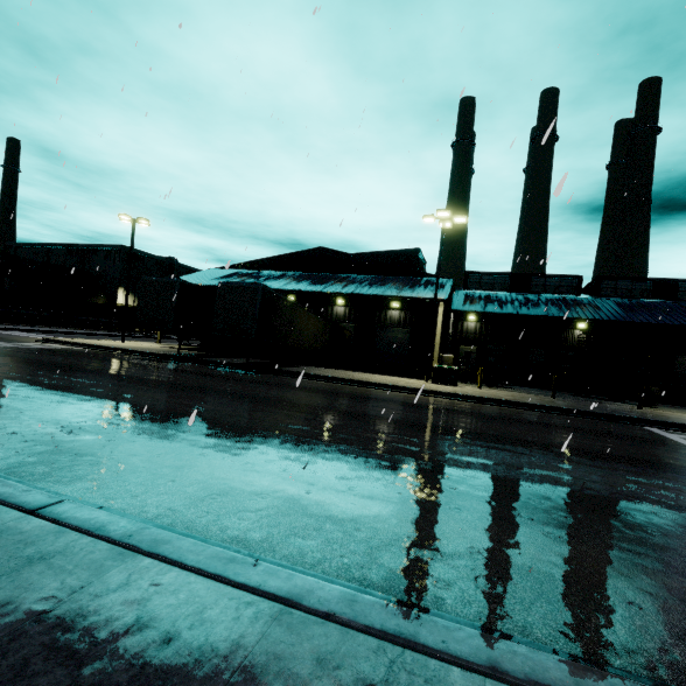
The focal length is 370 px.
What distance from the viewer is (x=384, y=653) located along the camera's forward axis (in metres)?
2.13

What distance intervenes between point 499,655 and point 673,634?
75.3 inches

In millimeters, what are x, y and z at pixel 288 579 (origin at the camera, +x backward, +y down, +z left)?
(-2689, 1718, 392)

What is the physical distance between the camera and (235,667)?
1.96 meters

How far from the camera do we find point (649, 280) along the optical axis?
33708mm

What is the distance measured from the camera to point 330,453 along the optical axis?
22.5 ft

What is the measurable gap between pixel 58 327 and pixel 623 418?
196ft

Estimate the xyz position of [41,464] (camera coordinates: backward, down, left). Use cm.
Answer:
(-504, 164, 403)

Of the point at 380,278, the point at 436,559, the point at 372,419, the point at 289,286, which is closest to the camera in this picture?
the point at 436,559

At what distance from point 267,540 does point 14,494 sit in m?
2.43

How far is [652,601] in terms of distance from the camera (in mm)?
3296

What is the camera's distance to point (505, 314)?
1148 inches

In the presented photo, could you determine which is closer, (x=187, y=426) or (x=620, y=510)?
(x=620, y=510)

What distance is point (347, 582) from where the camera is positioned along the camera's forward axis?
3053 mm

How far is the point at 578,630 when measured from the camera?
9.32 ft

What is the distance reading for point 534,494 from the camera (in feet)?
18.9

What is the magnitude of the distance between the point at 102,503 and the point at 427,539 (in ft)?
11.8

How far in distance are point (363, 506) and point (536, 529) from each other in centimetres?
214

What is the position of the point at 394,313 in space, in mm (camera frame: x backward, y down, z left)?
(-32165, -2528, -4501)

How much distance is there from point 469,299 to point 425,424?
997 inches

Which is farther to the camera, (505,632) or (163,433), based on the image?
(163,433)

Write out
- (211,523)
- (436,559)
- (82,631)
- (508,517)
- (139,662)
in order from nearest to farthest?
(139,662), (82,631), (436,559), (211,523), (508,517)
